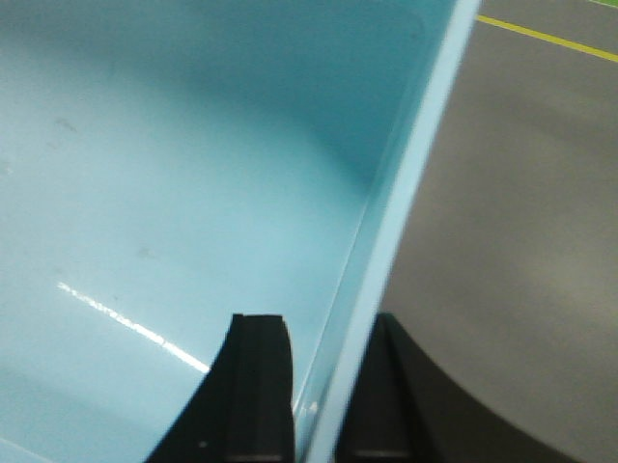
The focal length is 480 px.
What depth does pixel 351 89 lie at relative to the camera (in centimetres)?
20.0

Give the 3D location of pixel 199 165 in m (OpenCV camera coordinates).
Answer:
(-0.046, -0.021, 0.201)

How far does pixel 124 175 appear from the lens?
202 mm

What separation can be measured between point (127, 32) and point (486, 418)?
19.7cm

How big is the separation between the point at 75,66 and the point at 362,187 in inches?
5.22

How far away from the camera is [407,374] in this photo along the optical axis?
0.09m

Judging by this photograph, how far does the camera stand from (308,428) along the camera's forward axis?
8.9 cm

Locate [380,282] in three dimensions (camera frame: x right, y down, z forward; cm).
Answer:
(1.6, 1.4, 10.3)

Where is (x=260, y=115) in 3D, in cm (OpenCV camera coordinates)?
(-2.0, -4.2, 20.1)

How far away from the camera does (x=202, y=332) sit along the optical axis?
7.99 inches

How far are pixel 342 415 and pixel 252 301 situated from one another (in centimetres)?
12.0

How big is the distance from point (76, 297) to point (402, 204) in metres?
0.15

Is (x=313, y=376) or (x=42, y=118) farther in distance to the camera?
(x=42, y=118)

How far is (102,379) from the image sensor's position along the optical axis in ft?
0.66

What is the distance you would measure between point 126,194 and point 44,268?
46mm

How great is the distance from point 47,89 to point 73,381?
123 mm

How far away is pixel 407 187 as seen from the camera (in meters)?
0.11

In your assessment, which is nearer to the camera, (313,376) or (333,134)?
(313,376)

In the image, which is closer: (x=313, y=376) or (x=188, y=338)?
(x=313, y=376)

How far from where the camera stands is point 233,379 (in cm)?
8.7

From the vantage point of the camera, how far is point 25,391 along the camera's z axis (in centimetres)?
19.2
